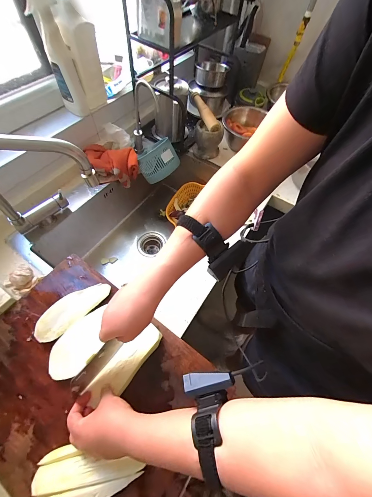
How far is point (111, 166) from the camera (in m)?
0.704
